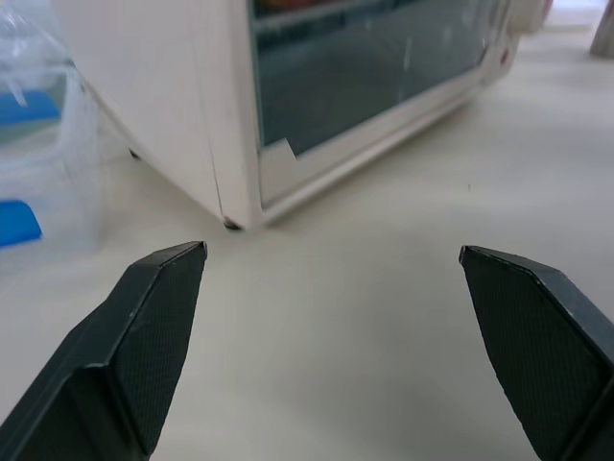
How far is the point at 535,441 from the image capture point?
0.069 metres

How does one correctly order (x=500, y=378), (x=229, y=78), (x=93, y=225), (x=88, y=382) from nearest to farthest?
(x=88, y=382) → (x=500, y=378) → (x=229, y=78) → (x=93, y=225)

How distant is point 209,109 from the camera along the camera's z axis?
0.179 m

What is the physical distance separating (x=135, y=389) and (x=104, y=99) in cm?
24.6

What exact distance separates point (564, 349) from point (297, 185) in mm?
174

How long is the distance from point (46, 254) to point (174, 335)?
8.27 inches

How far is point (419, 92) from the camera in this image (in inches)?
10.96

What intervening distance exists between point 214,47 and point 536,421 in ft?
0.526

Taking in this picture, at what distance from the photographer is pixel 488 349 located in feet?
0.282

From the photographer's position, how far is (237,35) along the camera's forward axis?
0.146m

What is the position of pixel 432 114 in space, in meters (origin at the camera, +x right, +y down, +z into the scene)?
(0.100, -0.093, 0.300)

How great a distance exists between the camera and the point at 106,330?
2.37 inches

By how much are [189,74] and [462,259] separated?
14.4 centimetres

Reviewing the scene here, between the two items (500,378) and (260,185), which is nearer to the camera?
(500,378)

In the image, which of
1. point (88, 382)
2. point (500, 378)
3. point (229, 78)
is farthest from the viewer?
point (229, 78)

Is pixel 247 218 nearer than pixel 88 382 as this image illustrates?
No

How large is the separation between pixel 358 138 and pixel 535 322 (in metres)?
0.193

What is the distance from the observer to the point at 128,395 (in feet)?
0.199

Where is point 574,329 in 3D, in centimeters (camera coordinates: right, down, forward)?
(4.5, 1.6, 6.3)

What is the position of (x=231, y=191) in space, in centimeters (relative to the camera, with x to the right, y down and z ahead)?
(-4.0, -2.2, 20.6)

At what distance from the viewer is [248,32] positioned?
5.89 inches

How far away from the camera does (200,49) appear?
15.9 cm

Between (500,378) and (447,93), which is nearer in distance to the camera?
(500,378)
